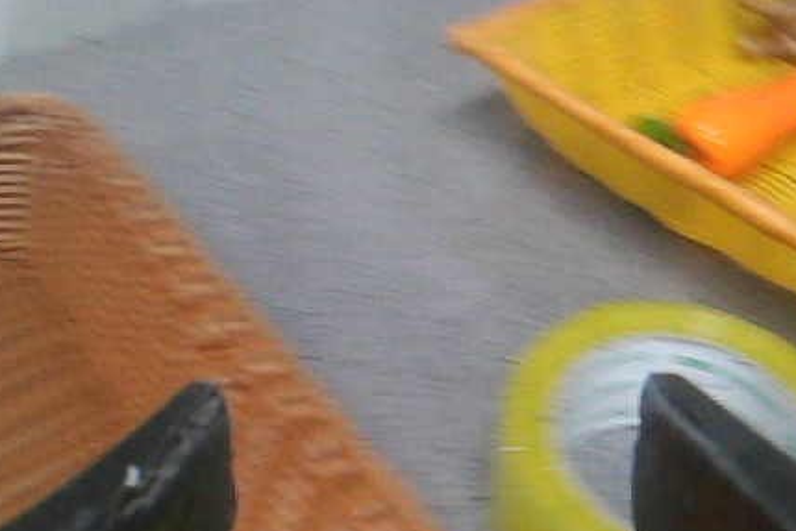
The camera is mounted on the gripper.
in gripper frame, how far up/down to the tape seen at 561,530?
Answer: 9.5 cm down
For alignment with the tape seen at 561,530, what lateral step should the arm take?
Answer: 3.8 cm right
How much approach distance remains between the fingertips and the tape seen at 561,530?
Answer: 10.9 cm
